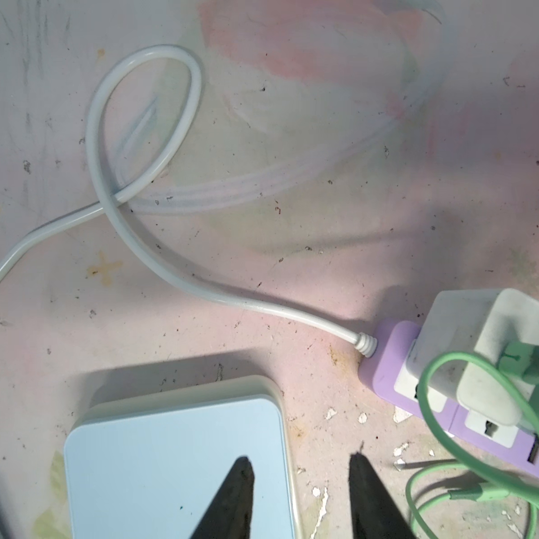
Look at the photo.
Tell me whether the white adapter sits left of the fingers. Answer yes or no. -> no
Tell me whether the purple power strip sits left of the fingers. Answer yes or no. -> no
How far back from the lens is the purple power strip? Answer in inches. Round it. -> 7
How far forward until the jaws are level with the white adapter? Answer in inches. Round it. -> 2
